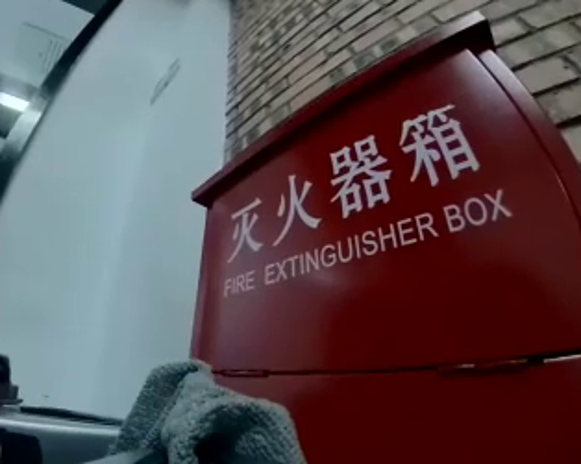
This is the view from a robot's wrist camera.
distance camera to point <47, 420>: 7 cm
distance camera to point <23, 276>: 44 cm
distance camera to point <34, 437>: 6 cm
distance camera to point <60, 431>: 7 cm
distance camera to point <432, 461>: 18 cm
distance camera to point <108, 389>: 46 cm
